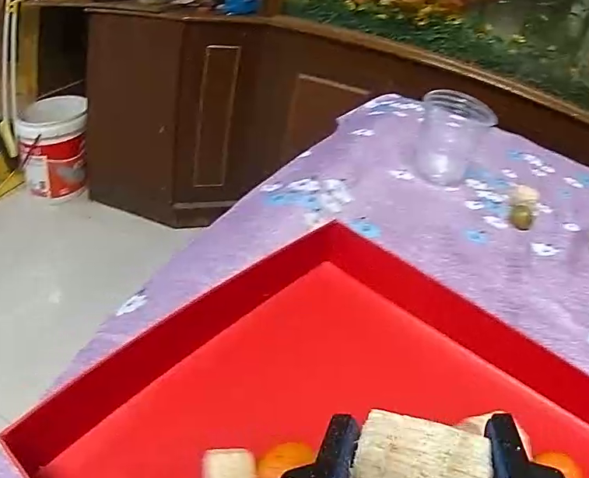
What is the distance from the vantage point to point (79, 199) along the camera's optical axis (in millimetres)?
1764

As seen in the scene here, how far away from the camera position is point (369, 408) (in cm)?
23.1

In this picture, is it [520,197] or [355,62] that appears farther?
[355,62]

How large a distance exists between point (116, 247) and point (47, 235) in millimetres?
295

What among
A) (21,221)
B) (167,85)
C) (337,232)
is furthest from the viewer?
(21,221)

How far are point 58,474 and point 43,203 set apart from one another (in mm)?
1810

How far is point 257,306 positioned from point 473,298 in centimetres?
16.2

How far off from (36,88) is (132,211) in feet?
2.47

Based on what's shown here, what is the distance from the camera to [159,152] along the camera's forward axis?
1.54 m

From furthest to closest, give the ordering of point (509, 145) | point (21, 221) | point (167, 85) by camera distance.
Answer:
point (21, 221)
point (167, 85)
point (509, 145)

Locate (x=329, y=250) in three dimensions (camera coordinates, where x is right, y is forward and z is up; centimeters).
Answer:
(2.3, 31.7, -0.8)

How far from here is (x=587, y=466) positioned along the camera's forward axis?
0.685 ft

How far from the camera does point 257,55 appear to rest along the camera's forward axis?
1431 mm

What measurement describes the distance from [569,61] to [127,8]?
4.336ft

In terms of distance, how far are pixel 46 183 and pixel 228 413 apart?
1776 millimetres

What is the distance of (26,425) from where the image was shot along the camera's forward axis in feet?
0.52

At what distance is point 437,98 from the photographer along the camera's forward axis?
46.6cm

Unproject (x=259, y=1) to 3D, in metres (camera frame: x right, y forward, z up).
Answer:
(-0.146, 1.342, 0.724)

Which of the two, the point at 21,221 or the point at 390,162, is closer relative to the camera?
the point at 390,162

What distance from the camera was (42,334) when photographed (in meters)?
1.21

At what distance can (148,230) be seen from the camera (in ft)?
5.42

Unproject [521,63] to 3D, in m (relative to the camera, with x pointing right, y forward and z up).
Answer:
(0.619, 1.208, 0.532)

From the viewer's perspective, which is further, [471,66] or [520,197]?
[471,66]
